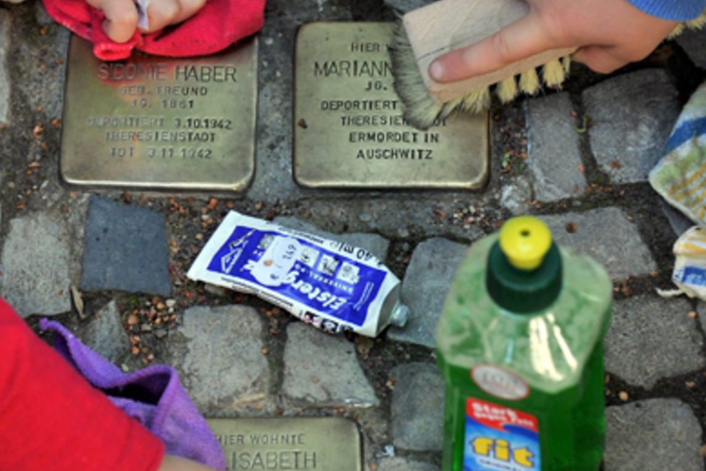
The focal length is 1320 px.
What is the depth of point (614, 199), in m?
0.650
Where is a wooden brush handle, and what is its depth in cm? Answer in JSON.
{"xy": [508, 9], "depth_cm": 63.4}
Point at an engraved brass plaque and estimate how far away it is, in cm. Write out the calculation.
Position in the image: (160, 120)
Edges: (64, 122), (254, 119)
Size in the image = sqrt((254 - 64)^2 + (122 - 119)^2) = 190 px
Real size ≈ 9.7 cm
Distance = focal length * real size / size in the image = 1320 * 9.7 / 190 = 67.4 cm
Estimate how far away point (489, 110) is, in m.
0.671
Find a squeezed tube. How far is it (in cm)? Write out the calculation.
Position in the image: (303, 276)
Edges: (206, 244), (407, 311)
Size in the image = sqrt((407 - 206)^2 + (311 - 244)^2) = 212 px
Real size ≈ 10.0 cm
Distance = focal length * real size / size in the image = 1320 * 10.0 / 212 = 62.3 cm
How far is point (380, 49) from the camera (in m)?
0.677
